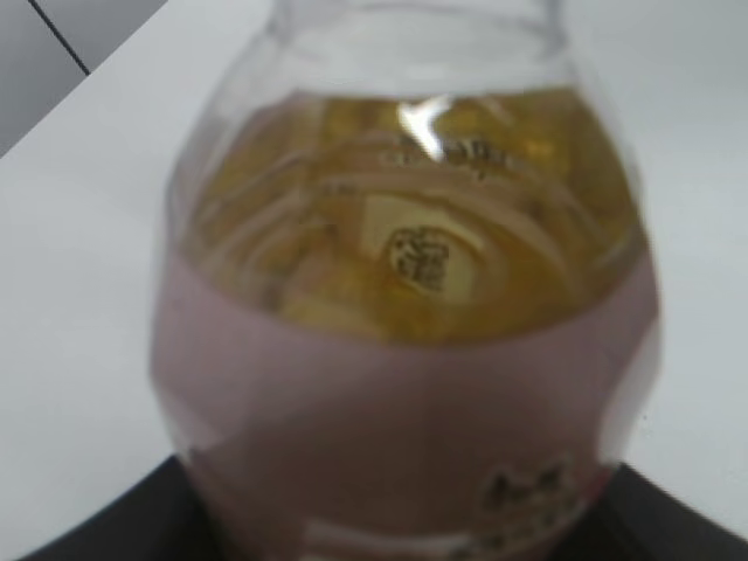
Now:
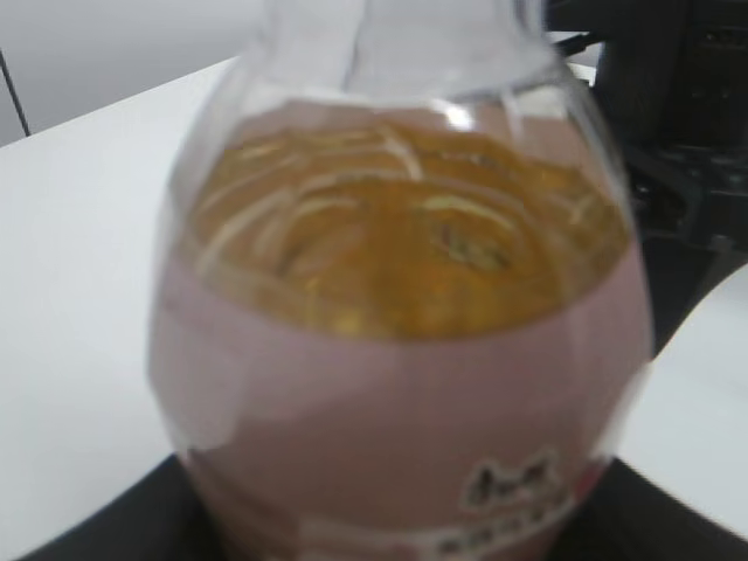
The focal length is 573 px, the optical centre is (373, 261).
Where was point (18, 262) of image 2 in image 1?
[128, 203]
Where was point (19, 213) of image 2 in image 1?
[111, 156]
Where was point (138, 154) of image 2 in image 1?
[192, 67]
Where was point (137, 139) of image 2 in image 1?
[185, 50]
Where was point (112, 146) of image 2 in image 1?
[166, 65]
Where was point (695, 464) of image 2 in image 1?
out of view
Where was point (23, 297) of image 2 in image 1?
[145, 233]
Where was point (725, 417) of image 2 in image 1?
out of view
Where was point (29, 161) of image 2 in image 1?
[101, 103]
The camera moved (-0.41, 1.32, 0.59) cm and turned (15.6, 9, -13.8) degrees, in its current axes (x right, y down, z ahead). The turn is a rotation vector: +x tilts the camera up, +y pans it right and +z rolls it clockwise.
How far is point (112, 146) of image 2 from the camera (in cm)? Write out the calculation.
In image 1: (166, 65)
Lens distortion: small
With the camera's turn undone = (166, 65) rotated by (-15.6, -9, 13.8) degrees = (111, 167)
Parallax in y = 167 - 146 = 21 px
Pixels from centre = 167 - 261 = -94 px
Depth = (focal length × move down - pixels from centre × move ahead) / parallax = (573 × 1.32 - (-94) × 0.59) / 21 = (756.36 - (-55.46)) / 21 = 811.82 / 21 = 38.7 cm
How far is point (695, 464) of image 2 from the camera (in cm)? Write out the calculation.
In image 1: out of view, so can't triangulate
Depth ≈ 21.2 cm
